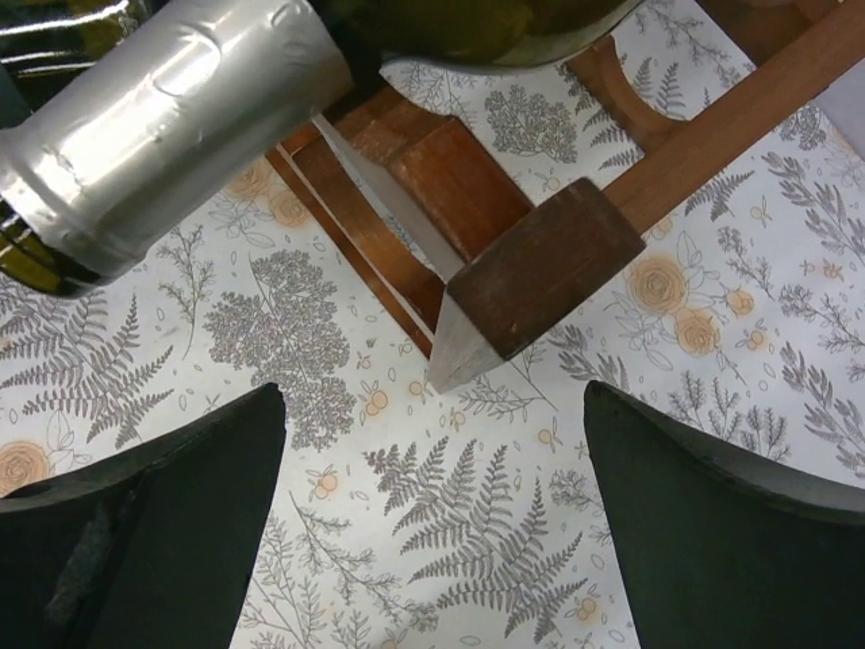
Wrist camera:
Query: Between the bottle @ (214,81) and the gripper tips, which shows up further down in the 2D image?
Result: The gripper tips.
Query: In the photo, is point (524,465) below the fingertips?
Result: Yes.
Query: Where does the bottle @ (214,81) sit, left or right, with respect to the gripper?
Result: Left.
